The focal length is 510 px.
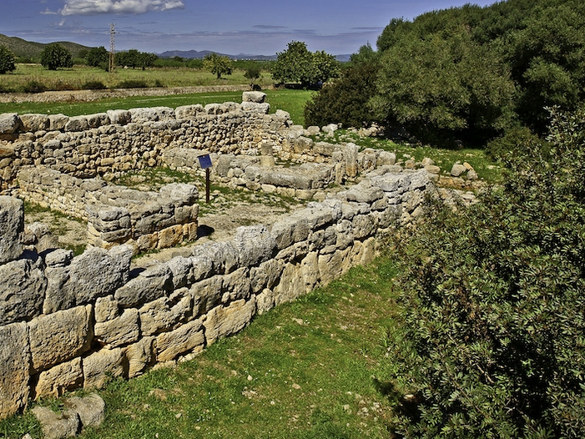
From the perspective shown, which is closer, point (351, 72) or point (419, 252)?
point (419, 252)

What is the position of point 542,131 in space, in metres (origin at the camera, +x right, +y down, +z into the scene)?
(10.57, -4.15, 25.44)

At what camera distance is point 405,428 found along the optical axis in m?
5.00

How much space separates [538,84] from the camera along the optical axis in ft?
82.4

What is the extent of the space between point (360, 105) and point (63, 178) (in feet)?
57.2

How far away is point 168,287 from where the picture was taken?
686 centimetres

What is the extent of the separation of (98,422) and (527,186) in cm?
505

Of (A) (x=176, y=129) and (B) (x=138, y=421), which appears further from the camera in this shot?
(A) (x=176, y=129)

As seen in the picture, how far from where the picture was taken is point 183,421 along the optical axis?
619cm

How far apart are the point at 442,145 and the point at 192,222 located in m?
16.8

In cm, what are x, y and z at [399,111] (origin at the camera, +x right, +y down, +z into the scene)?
(438, -484, 2346)

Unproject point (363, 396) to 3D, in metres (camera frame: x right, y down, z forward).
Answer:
(0.77, 2.17, 7.30)

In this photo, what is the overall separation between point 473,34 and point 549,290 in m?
34.0

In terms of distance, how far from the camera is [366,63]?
29442mm

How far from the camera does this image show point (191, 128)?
770 inches

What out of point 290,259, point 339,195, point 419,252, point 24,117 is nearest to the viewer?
point 419,252

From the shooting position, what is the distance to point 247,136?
2279 cm

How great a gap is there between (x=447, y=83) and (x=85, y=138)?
14899mm

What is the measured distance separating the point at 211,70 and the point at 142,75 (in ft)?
50.7

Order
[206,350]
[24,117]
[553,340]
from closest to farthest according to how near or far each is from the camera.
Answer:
1. [553,340]
2. [206,350]
3. [24,117]

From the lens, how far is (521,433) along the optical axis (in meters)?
4.60

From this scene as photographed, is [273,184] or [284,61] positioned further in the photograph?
[284,61]

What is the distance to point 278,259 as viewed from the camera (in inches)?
349
